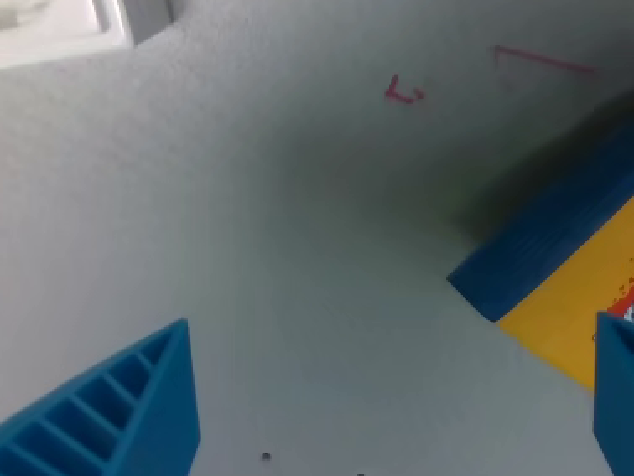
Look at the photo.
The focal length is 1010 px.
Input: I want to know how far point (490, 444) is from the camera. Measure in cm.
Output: 32.2 centimetres
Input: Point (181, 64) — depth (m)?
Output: 0.278 metres
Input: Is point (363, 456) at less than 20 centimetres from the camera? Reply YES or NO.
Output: NO
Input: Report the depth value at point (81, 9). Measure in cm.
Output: 23.6 centimetres
